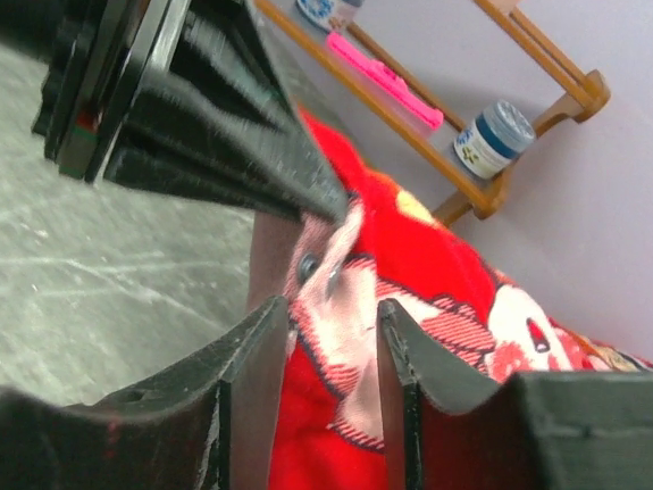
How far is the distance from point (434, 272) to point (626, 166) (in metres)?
0.480

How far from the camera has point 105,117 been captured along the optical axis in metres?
0.139

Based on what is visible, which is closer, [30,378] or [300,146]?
[300,146]

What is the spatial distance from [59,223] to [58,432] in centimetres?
42.3

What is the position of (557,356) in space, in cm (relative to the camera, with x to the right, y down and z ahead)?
(12.3, 5.9, 25.5)

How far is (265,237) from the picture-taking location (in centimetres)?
20.9

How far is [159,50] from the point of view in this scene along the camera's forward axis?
0.132 metres

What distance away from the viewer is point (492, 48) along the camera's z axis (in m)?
0.635

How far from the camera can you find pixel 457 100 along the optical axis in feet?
2.223

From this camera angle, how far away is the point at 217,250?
488 mm

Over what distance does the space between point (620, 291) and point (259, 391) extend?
2.082 feet

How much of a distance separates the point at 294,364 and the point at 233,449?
0.077 metres

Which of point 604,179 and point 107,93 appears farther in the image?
point 604,179

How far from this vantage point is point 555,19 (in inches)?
22.88

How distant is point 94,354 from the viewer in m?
0.367

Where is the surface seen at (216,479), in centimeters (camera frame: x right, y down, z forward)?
(-1.6, 3.4, 7.1)

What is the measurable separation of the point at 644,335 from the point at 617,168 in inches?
8.42

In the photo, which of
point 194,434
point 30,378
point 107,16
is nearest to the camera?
point 194,434

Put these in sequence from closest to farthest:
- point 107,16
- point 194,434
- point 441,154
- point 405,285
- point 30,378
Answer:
1. point 194,434
2. point 107,16
3. point 405,285
4. point 30,378
5. point 441,154

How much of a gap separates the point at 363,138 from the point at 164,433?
73.2cm

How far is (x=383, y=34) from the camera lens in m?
0.723

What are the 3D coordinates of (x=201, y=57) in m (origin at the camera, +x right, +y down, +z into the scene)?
(-0.039, -0.058, 0.155)
